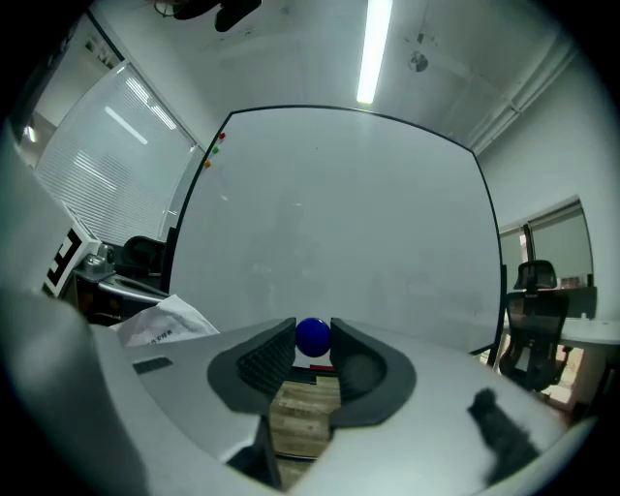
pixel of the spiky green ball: not in frame
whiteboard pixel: (339, 214)
